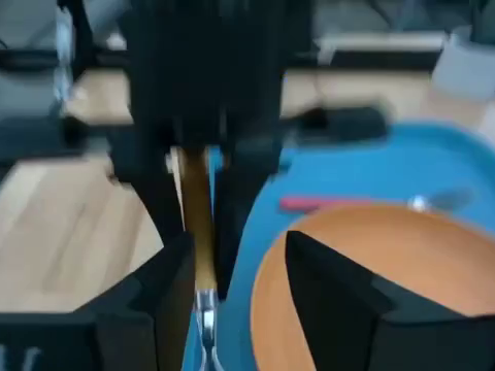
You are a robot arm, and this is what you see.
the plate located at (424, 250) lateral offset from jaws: 19 centimeters right
